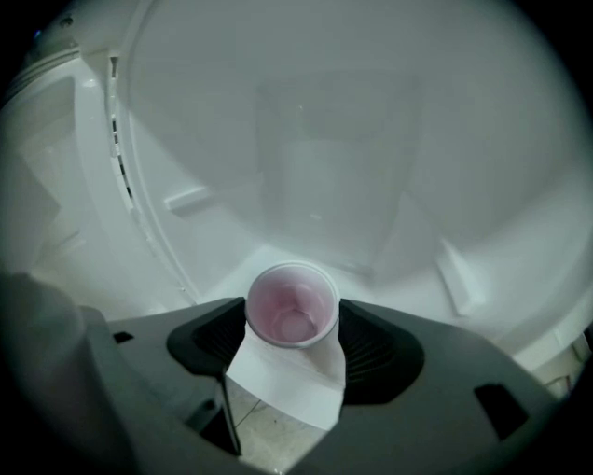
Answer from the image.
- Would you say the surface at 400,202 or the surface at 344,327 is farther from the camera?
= surface at 400,202
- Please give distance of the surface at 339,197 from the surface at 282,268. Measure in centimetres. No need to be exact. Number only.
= 15
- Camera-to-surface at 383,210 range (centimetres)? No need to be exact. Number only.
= 18
